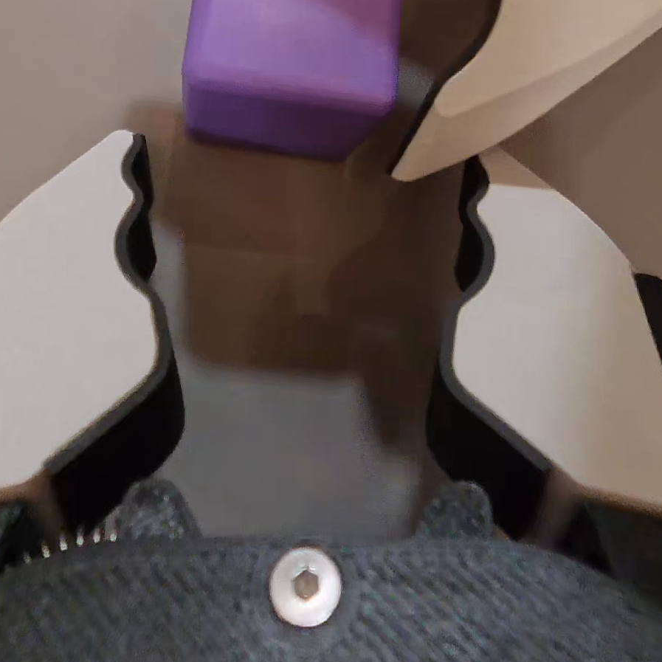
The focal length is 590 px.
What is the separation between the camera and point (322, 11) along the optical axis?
0.336 ft

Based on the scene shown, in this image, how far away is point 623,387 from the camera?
7.6cm

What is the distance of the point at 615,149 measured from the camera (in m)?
0.166

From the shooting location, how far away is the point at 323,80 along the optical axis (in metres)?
0.103

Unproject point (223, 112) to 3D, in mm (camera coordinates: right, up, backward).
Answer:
(-22, 46, -114)

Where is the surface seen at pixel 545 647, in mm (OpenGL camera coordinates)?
(17, -23, -55)

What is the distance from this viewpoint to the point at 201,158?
0.458 ft

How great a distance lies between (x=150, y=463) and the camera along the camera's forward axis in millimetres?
79

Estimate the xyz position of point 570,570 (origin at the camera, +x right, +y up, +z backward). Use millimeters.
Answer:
(20, -19, -59)

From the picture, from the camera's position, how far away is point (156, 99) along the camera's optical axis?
13.6cm

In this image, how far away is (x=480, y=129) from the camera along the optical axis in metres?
0.106

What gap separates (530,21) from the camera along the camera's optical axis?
0.301 feet
